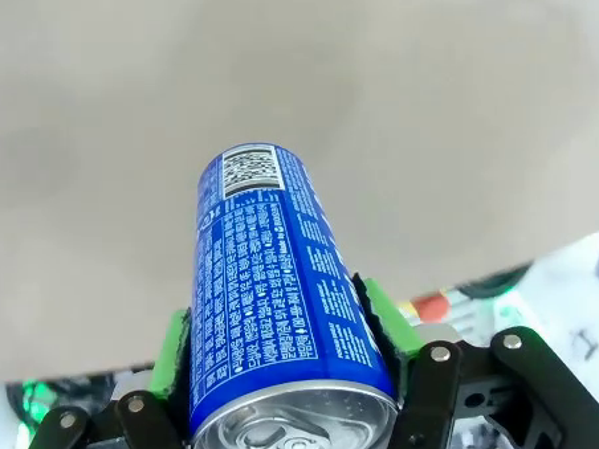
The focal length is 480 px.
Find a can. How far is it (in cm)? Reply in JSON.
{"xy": [290, 388], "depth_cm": 9.7}
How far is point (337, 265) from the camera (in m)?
0.143
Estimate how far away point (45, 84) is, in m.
0.292
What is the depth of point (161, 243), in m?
0.356
